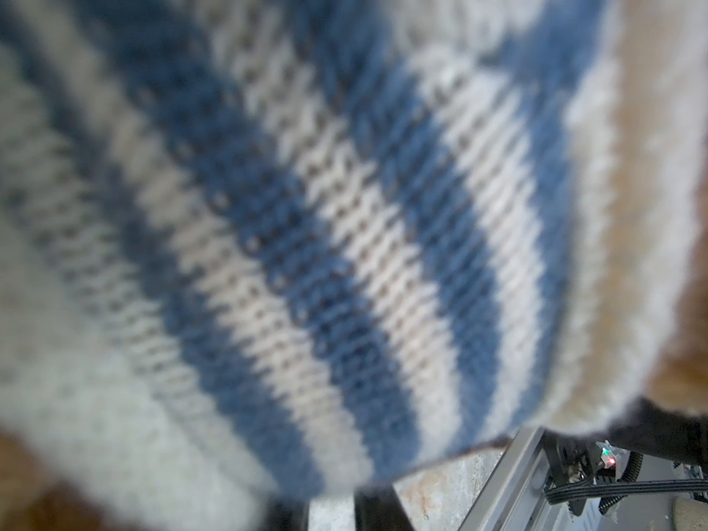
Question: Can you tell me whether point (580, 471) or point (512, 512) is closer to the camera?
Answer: point (512, 512)

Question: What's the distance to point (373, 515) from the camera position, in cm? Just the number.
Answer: 6.1

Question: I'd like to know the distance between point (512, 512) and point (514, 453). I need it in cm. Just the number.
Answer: 3.5

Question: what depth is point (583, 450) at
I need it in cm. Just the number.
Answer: 26.2

